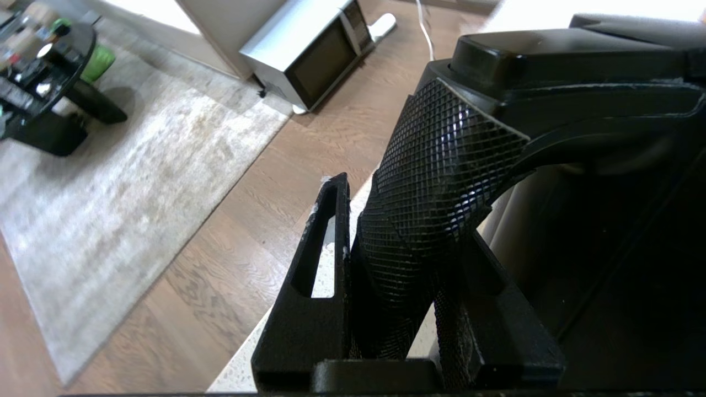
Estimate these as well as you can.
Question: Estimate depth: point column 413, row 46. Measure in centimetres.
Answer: About 170.8 centimetres

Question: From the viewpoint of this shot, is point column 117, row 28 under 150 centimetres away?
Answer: No

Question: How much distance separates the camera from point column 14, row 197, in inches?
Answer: About 93.4 inches

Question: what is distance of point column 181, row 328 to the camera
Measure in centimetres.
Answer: About 143.1 centimetres

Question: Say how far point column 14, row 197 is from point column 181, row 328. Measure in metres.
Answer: About 1.915 metres

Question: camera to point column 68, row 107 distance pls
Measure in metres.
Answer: About 2.418 metres

